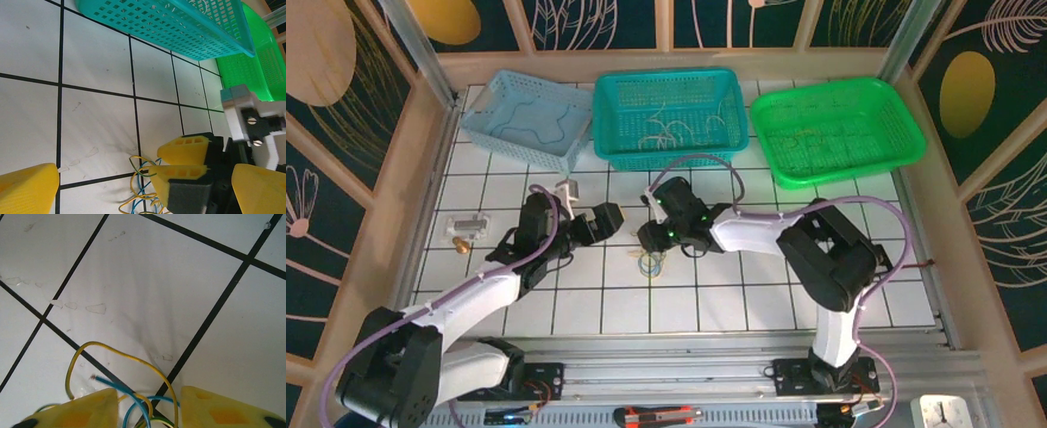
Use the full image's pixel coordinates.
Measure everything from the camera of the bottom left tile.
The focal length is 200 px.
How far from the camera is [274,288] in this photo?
0.344 feet

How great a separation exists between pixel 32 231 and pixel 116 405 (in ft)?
0.530

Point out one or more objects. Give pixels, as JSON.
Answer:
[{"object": "cables", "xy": [113, 385]}]

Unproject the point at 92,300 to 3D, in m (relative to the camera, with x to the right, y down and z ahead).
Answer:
(-0.035, -0.014, 0.139)

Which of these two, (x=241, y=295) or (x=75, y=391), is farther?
(x=75, y=391)

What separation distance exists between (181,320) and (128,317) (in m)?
0.034

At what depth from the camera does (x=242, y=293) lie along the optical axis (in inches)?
4.30

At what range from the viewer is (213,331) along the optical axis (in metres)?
0.111

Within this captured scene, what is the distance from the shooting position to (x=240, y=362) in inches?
4.13

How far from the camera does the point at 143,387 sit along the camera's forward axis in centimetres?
11.9

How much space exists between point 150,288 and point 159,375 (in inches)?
2.08

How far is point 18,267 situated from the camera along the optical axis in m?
0.166

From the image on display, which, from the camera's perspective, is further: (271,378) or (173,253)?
(173,253)

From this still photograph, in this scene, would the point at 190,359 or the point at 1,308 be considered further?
the point at 1,308

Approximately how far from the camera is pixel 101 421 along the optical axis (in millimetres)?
63

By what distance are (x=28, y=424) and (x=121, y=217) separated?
0.133 m

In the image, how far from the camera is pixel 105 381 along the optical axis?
12.7cm

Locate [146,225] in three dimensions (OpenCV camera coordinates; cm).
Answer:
(0.2, -6.3, 13.4)
